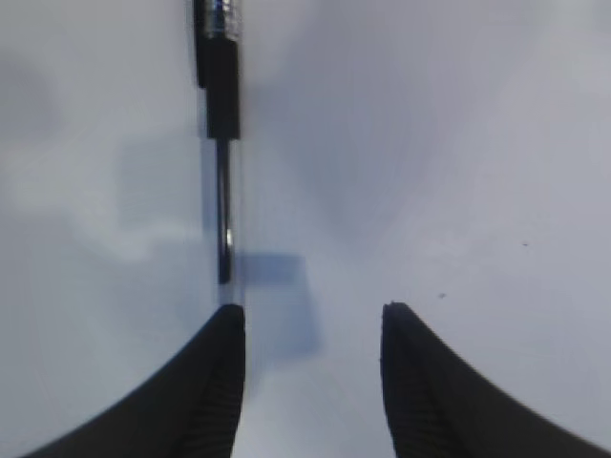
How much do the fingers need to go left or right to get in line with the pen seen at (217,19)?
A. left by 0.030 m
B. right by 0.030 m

A

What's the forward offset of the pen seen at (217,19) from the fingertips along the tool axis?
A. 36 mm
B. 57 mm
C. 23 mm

B

